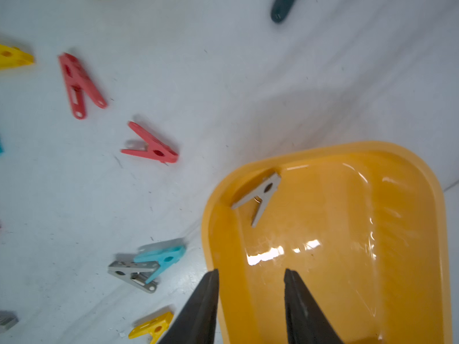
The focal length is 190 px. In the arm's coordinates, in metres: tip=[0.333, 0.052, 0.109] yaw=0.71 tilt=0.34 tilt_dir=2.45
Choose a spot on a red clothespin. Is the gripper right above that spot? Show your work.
Red clothespin: at (77, 80)
Spot straight below the gripper: (259, 214)
Gap right in the image: about -0.173 m
Gap up in the image: about 0.118 m
Image right, in the arm's axes = (cos(yaw), sin(yaw)) = (cos(0.71), sin(0.71)) = (0.758, 0.652)
Image up, in the arm's axes = (-sin(yaw), cos(yaw)) = (-0.652, 0.758)
Move = gap right * image right + gap up * image up = -0.173 * (0.758, 0.652) + 0.118 * (-0.652, 0.758) = (-0.208, -0.023) m
New position = tip + move = (0.333, 0.052) + (-0.208, -0.023) = (0.125, 0.029) m
Distance to move = sqrt((-0.208)^2 + (-0.023)^2) = 0.209 m
Lined up (within 0.02 m)? 0.209 >= 0.02, so no
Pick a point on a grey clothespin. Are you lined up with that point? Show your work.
Grey clothespin: at (263, 192)
Spot straight below the gripper: (259, 214)
Gap right in the image: about 0.003 m
Gap up in the image: about 0.022 m
Image right, in the arm's axes = (cos(yaw), sin(yaw)) = (cos(0.71), sin(0.71)) = (0.758, 0.652)
Image up, in the arm's axes = (-sin(yaw), cos(yaw)) = (-0.652, 0.758)
Move = gap right * image right + gap up * image up = 0.003 * (0.758, 0.652) + 0.022 * (-0.652, 0.758) = (-0.012, 0.019) m
New position = tip + move = (0.333, 0.052) + (-0.012, 0.019) = (0.321, 0.071) m
Distance to move = sqrt((-0.012)^2 + 0.019^2) = 0.022 m
Lined up (within 0.02 m)? 0.022 >= 0.02, so no
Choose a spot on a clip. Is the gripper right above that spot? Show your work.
Clip: at (156, 326)
Spot straight below the gripper: (259, 214)
Gap right in the image: about -0.114 m
Gap up in the image: about -0.125 m
Image right, in the arm's axes = (cos(yaw), sin(yaw)) = (cos(0.71), sin(0.71)) = (0.758, 0.652)
Image up, in the arm's axes = (-sin(yaw), cos(yaw)) = (-0.652, 0.758)
Move = gap right * image right + gap up * image up = -0.114 * (0.758, 0.652) + (-0.125) * (-0.652, 0.758) = (-0.005, -0.169) m
New position = tip + move = (0.333, 0.052) + (-0.005, -0.169) = (0.328, -0.117) m
Distance to move = sqrt((-0.005)^2 + (-0.169)^2) = 0.169 m
Lined up (within 0.02 m)? 0.169 >= 0.02, so no
